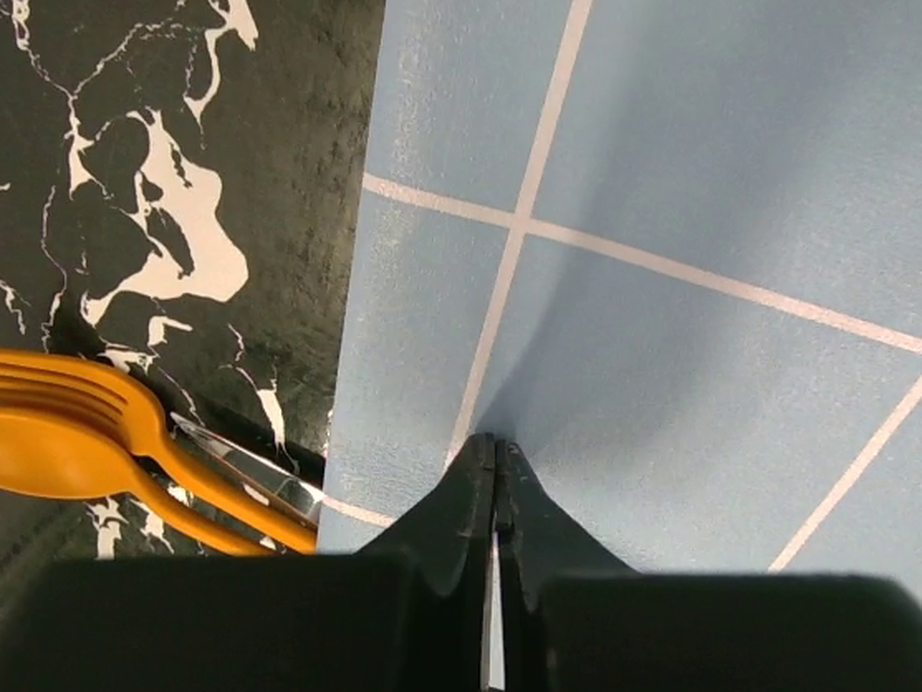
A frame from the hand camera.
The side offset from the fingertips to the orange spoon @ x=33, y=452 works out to 0.117 m to the left.
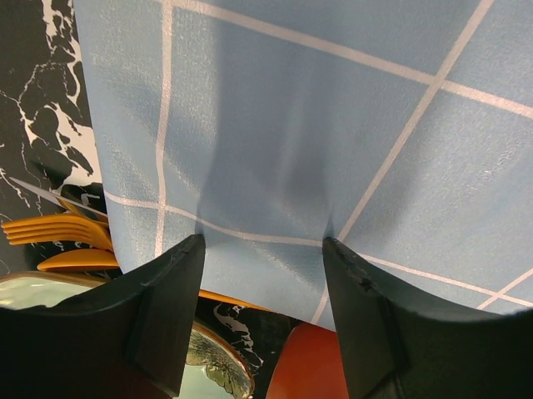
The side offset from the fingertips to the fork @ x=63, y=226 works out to 0.104 m to the left.
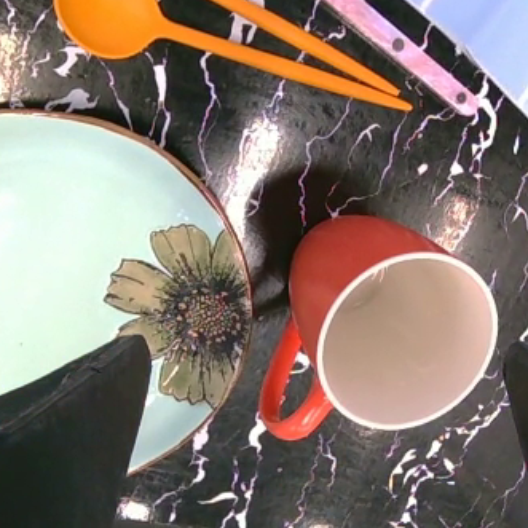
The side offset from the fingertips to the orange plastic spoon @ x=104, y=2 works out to 0.099 m to the left.
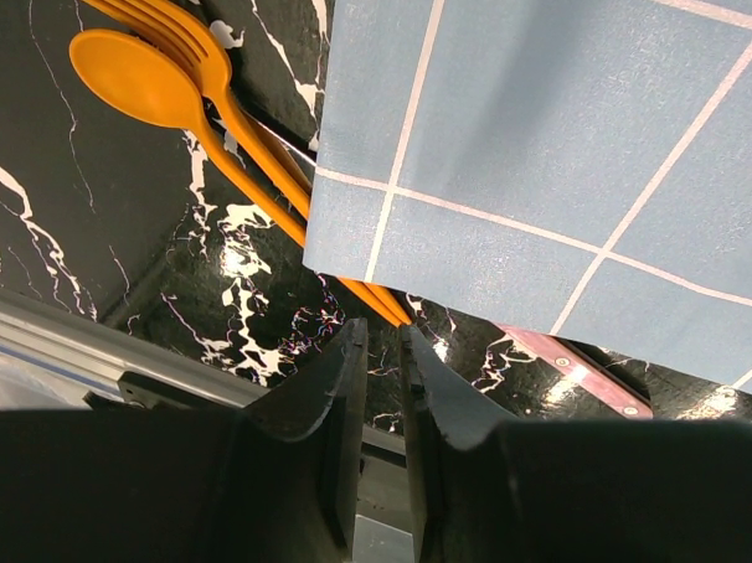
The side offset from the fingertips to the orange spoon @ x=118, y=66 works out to 0.092 m to the left.
